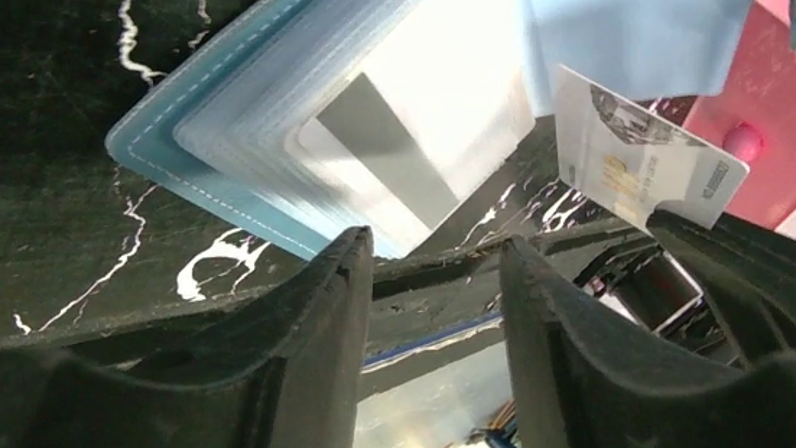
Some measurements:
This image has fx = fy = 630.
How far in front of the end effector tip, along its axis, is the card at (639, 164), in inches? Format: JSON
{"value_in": 1.3}
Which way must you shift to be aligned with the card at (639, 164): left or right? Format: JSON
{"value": "right"}
